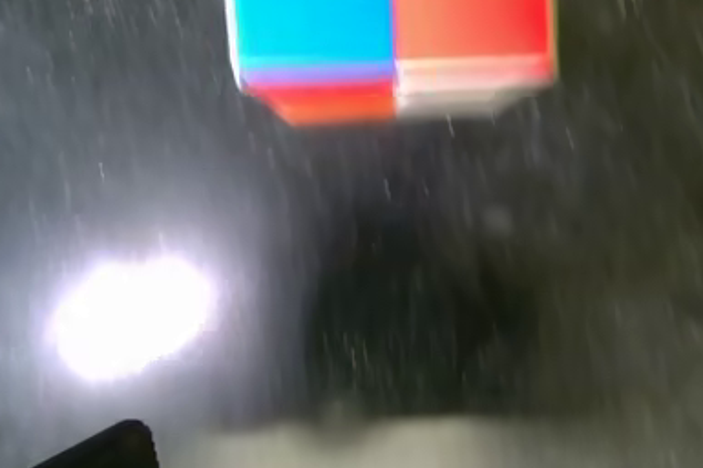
> The gripper should point straight at the multicoloured cube at x=388, y=13. How far must it move in each in-plane direction in centimetres? Roughly is fine.
1 centimetre to the left, then 6 centimetres up.
> What is the distance between the camera and the multicoloured cube at x=388, y=13 in centimetres? Roughly is fine.
About 9 centimetres.
